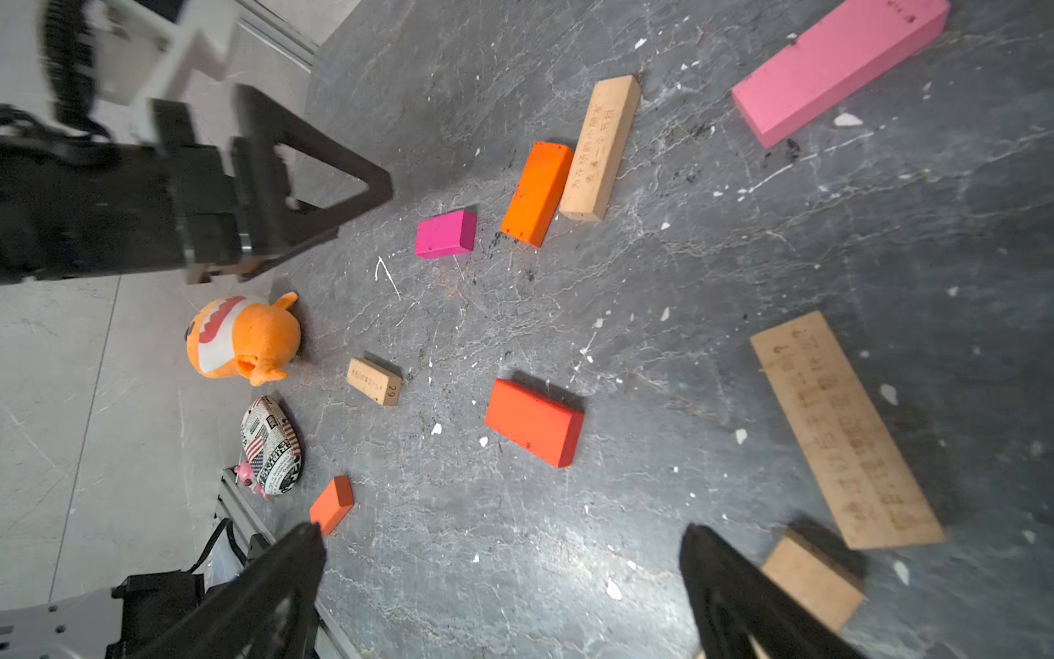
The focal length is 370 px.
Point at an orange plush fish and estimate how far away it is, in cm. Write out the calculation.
Pixel: (243, 335)
Endpoints: (241, 295), (245, 378)
Size in the image = sqrt((245 - 241)^2 + (378 - 295)^2) = 83 px
Physical size: about 10.9 cm
Depth = focal length * physical size / size in the image = 370 * 10.9 / 83 = 48.6 cm
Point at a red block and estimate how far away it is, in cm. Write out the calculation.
Pixel: (535, 422)
Endpoints: (489, 404), (577, 444)
Size in the image = sqrt((577 - 489)^2 + (444 - 404)^2) = 97 px
Physical size: about 6.1 cm
Depth = focal length * physical size / size in the image = 370 * 6.1 / 97 = 23.3 cm
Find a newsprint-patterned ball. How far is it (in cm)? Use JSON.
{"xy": [271, 445], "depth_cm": 44.9}
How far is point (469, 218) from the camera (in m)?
0.292
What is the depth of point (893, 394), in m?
0.135
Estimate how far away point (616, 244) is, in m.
0.216
